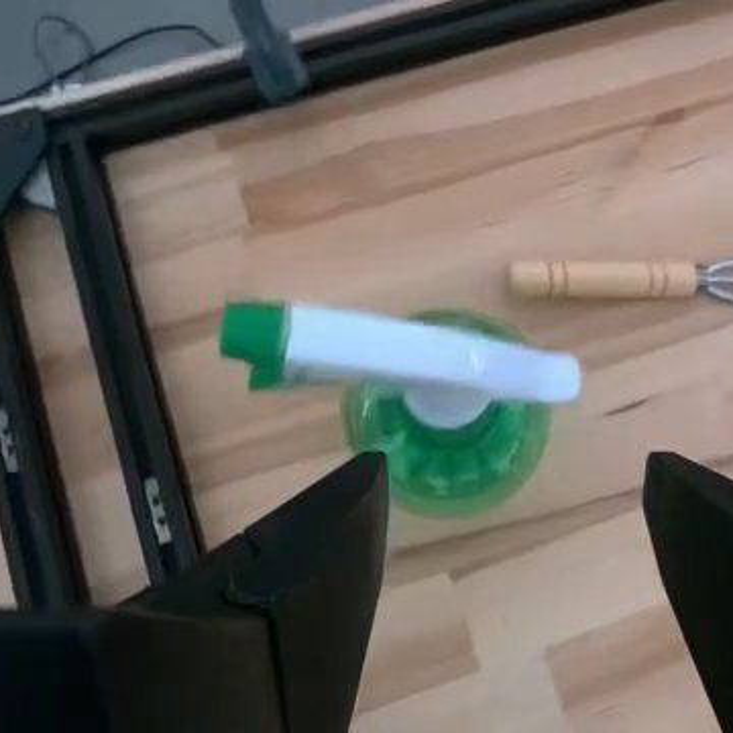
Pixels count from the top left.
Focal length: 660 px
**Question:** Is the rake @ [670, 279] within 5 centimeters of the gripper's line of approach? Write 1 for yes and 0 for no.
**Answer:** 0

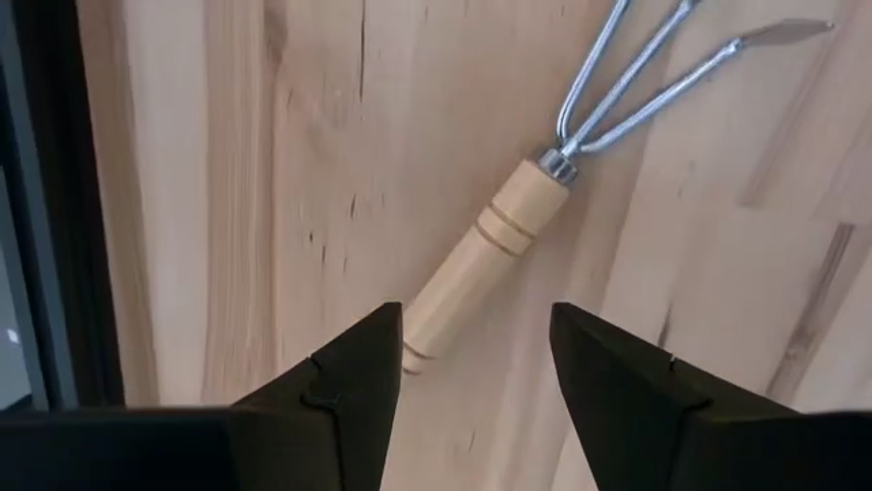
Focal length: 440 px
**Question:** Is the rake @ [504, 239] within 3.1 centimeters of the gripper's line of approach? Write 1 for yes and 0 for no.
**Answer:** 1

